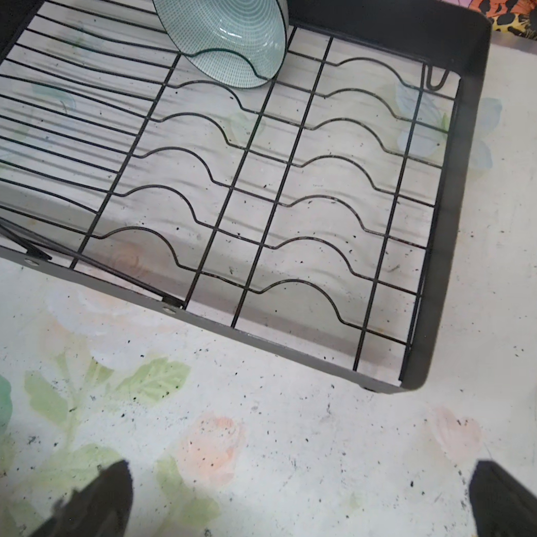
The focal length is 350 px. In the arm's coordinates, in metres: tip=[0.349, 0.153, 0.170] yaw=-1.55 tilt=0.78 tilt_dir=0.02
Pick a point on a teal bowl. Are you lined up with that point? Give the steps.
Teal bowl: at (221, 9)
Where the gripper would land if lowered vertically: (299, 433)
Error right in the image: about -0.065 m
Error up in the image: about 0.321 m
Image right, in the arm's axes = (cos(yaw), sin(yaw)) = (cos(-1.55), sin(-1.55)) = (0.021, -1.000)
Image up, in the arm's axes = (-sin(yaw), cos(yaw)) = (1.000, 0.021)
Move = error right * image right + error up * image up = -0.065 * (0.021, -1.000) + 0.321 * (1.000, 0.021) = (0.320, 0.072) m
Goal = tip + move = (0.349, 0.153) + (0.320, 0.072) = (0.669, 0.225) m
Distance to move = sqrt(0.320^2 + 0.072^2) = 0.328 m
Lined up (within 0.02 m)? 0.328 >= 0.02, so no
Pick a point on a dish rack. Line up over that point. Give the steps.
Dish rack: at (262, 210)
Where the gripper would land if lowered vertically: (299, 433)
Error right in the image: about -0.029 m
Error up in the image: about 0.155 m
Image right, in the arm's axes = (cos(yaw), sin(yaw)) = (cos(-1.55), sin(-1.55)) = (0.021, -1.000)
Image up, in the arm's axes = (-sin(yaw), cos(yaw)) = (1.000, 0.021)
Move = error right * image right + error up * image up = -0.029 * (0.021, -1.000) + 0.155 * (1.000, 0.021) = (0.154, 0.032) m
Goal = tip + move = (0.349, 0.153) + (0.154, 0.032) = (0.503, 0.185) m
Distance to move = sqrt(0.154^2 + 0.032^2) = 0.157 m
Lined up already (within 0.02 m)? 0.157 >= 0.02, so no
